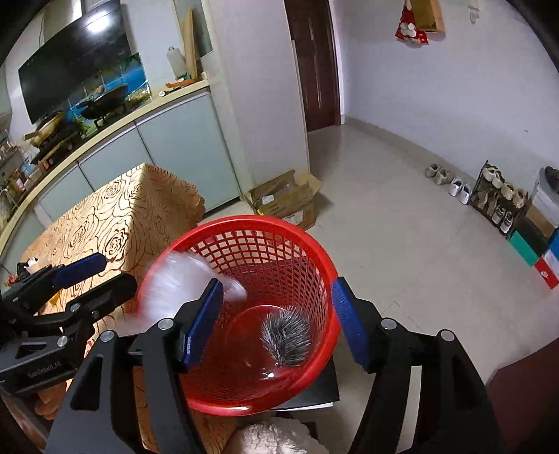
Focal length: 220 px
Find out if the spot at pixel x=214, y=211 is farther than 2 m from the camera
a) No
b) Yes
a
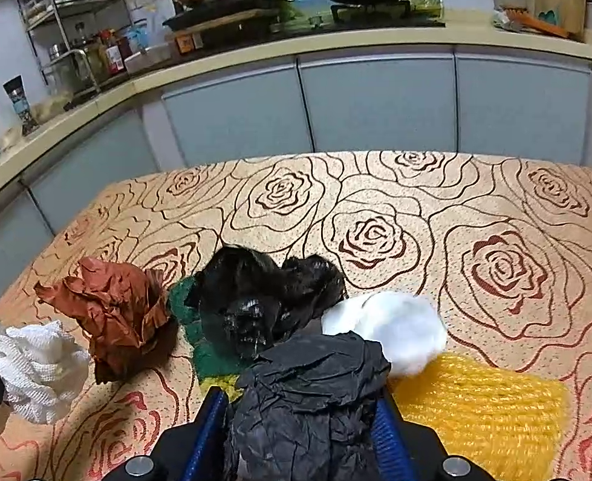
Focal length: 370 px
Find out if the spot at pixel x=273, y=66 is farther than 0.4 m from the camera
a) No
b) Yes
b
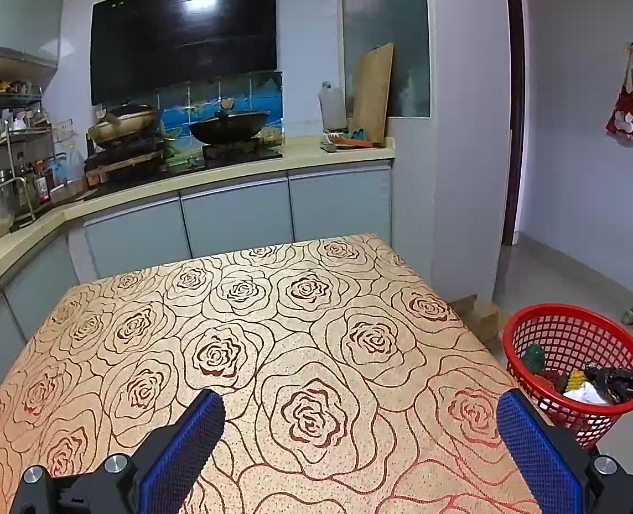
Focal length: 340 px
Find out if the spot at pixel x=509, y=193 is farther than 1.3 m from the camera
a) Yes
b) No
a
